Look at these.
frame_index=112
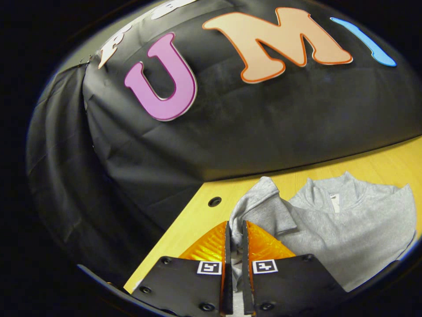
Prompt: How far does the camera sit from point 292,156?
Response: about 36.8 centimetres

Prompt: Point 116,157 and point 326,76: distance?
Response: about 83.2 centimetres

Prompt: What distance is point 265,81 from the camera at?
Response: about 29.2 centimetres

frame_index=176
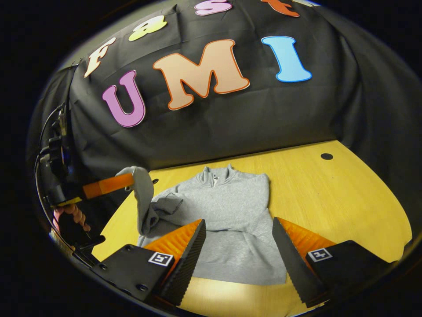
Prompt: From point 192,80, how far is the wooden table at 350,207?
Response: about 74.6 centimetres

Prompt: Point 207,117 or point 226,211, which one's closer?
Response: point 226,211

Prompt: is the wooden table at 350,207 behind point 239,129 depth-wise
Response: no

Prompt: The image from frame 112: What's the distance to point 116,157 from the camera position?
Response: about 54.5 centimetres

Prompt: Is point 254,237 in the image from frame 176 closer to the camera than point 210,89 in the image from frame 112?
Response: yes

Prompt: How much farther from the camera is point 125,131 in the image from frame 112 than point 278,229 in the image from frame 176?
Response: 38.0 centimetres

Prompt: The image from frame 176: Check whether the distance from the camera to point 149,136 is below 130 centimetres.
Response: yes

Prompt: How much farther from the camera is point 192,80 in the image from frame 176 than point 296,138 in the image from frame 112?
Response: 17.4 centimetres

